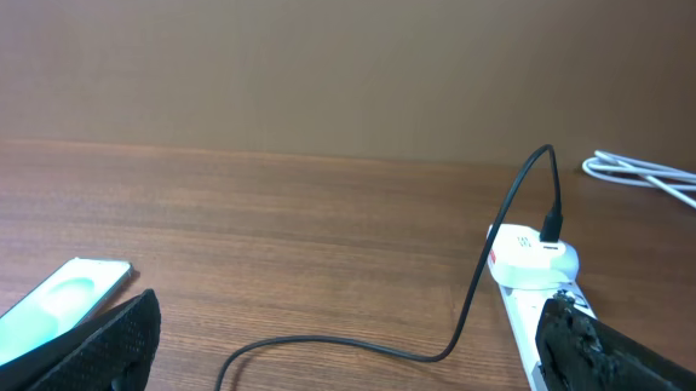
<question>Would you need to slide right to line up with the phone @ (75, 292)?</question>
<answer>no</answer>
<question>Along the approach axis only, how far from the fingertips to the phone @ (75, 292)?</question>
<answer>around 0.194 m</answer>
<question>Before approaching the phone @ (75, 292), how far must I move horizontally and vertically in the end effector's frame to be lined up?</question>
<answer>0.243 m to the left, 0.167 m down</answer>
